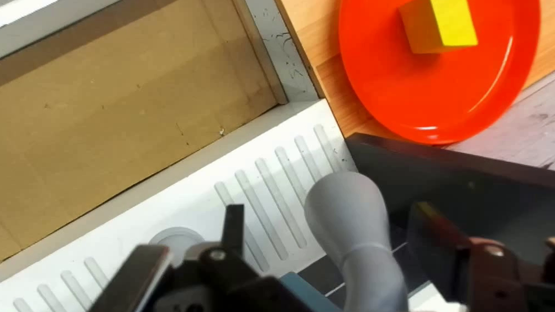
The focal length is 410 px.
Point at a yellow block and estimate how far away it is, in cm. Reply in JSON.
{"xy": [440, 22], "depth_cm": 27.4}
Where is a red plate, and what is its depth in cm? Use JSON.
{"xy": [440, 103], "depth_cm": 33.1}
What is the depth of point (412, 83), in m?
0.32
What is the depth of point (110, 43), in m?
0.36
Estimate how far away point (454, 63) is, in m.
0.33
